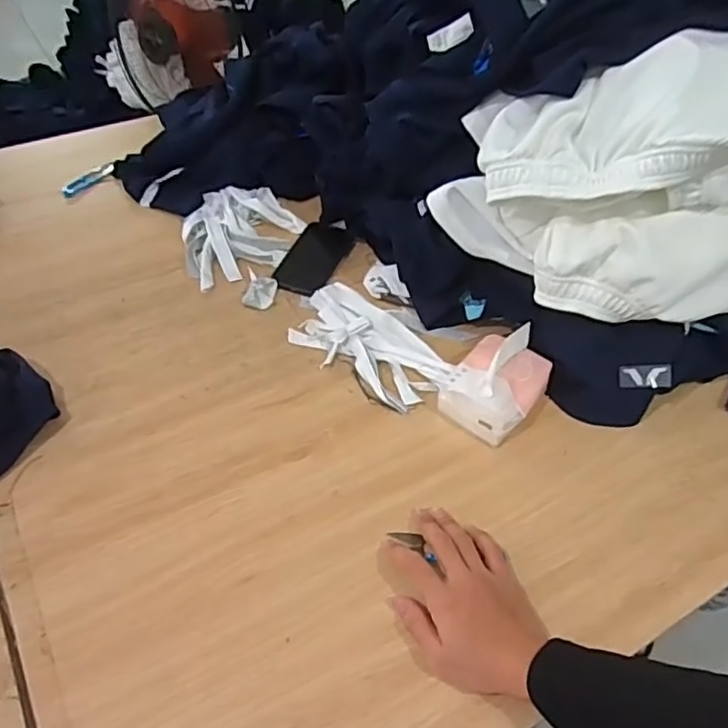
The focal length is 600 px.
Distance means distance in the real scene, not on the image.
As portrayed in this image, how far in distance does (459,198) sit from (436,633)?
494 millimetres

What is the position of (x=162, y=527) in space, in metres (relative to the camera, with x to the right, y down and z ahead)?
(-0.209, 0.170, 0.611)

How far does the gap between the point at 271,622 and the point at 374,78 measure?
2.554 feet

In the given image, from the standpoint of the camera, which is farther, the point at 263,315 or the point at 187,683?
the point at 263,315

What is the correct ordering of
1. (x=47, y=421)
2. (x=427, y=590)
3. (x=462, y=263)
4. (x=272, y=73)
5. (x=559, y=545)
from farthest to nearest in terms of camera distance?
(x=272, y=73) → (x=462, y=263) → (x=47, y=421) → (x=559, y=545) → (x=427, y=590)

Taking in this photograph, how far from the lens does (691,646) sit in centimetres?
137.3

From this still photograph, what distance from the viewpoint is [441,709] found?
1.678 feet

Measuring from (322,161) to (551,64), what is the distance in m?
0.39

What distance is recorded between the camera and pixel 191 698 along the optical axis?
1.656 ft

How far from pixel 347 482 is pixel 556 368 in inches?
11.85

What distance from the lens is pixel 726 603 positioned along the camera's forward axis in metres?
1.42

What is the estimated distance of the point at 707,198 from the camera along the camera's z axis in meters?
0.68

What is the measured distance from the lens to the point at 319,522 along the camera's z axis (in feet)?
2.08

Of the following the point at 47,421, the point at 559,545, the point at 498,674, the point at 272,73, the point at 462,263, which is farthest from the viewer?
the point at 272,73

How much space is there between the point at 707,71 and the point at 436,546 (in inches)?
21.55

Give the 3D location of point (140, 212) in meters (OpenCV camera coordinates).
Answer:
(-0.367, -0.245, 1.007)

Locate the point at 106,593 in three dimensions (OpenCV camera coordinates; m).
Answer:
(-0.249, 0.222, 0.563)

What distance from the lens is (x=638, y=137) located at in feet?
2.15

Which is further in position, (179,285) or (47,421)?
(179,285)

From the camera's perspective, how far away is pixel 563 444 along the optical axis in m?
0.71

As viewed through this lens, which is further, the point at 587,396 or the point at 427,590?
the point at 587,396

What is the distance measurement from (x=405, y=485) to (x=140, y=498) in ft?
0.95

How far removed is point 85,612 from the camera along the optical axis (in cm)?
55.5
